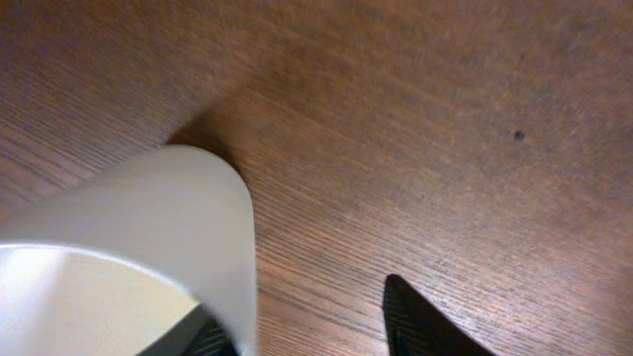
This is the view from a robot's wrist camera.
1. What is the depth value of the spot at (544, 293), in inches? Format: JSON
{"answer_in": 5.9}
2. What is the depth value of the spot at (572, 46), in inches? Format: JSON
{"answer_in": 4.6}
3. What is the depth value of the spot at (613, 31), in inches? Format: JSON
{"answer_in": 4.5}
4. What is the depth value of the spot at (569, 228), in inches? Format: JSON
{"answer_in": 5.5}
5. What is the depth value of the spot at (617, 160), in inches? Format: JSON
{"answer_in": 5.1}
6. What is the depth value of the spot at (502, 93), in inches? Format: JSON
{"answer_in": 4.9}
